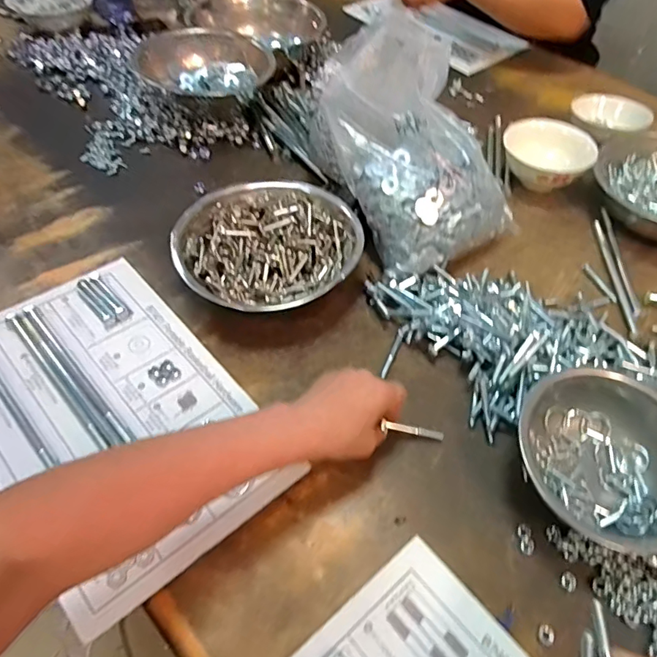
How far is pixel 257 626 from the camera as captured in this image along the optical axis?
0.39 meters

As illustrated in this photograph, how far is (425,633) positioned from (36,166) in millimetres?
839

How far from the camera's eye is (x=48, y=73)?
39.05 inches

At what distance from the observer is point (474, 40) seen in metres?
1.15

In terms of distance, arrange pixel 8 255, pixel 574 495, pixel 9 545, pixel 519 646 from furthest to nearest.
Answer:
1. pixel 8 255
2. pixel 574 495
3. pixel 519 646
4. pixel 9 545

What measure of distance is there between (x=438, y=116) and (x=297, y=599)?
589 millimetres

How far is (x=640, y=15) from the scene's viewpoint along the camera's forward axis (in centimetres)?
174.9

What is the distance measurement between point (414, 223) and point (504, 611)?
17.05 inches

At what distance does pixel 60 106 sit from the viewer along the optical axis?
935 millimetres

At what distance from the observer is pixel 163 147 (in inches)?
33.40

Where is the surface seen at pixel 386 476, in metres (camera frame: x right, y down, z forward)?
(0.059, 0.149, 0.469)

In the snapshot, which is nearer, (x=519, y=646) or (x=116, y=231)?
(x=519, y=646)

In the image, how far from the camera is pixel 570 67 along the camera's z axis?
3.560 ft

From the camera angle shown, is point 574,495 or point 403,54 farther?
point 403,54

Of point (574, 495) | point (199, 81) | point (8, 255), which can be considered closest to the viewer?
point (574, 495)

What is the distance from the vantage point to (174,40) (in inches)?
34.17

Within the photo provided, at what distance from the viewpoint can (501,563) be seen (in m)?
0.41

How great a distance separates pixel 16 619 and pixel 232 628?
177 millimetres

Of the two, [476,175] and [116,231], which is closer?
[476,175]

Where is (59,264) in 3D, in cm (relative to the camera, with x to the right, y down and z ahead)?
(-34.0, -7.8, 66.7)

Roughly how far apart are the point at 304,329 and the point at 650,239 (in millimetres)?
543

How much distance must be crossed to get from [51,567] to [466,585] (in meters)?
0.32

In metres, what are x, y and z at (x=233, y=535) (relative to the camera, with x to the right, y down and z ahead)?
(-0.084, 0.186, 0.428)
